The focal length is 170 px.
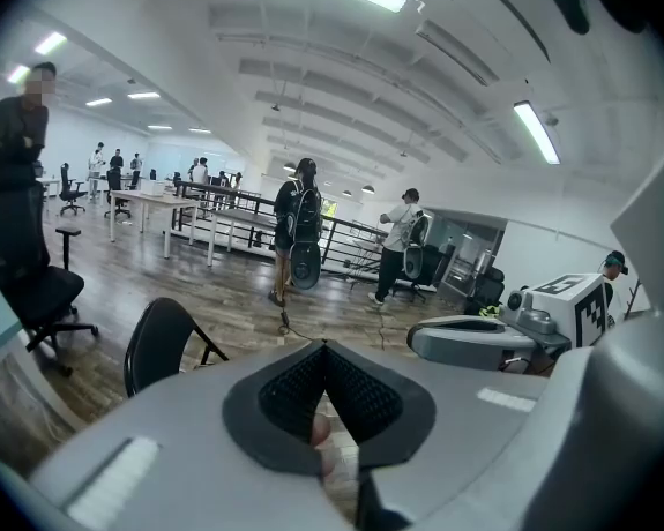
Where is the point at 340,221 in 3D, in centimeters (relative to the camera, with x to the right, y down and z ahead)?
(14.9, -80.4, 307.3)

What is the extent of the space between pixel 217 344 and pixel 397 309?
2410 mm

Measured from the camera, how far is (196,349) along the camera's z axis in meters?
0.98

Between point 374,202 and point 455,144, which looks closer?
point 455,144

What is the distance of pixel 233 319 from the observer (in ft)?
4.61

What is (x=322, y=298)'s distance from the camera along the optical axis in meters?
2.31

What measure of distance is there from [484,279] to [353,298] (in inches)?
74.26

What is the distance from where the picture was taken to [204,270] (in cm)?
191.3

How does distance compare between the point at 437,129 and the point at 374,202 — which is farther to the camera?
the point at 374,202

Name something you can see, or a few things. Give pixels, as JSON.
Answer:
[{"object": "backrest", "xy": [158, 339]}]

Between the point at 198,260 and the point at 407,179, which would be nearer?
the point at 198,260

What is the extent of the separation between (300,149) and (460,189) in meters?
4.94

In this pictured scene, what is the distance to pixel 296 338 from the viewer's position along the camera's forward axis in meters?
1.47

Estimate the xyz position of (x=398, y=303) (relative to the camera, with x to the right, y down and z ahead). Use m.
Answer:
(1.143, 0.647, 2.863)

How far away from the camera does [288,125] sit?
4.41m

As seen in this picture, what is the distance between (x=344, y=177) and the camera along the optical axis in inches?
233.28

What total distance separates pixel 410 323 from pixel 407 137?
15.199 feet

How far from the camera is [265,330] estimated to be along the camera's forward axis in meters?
1.43
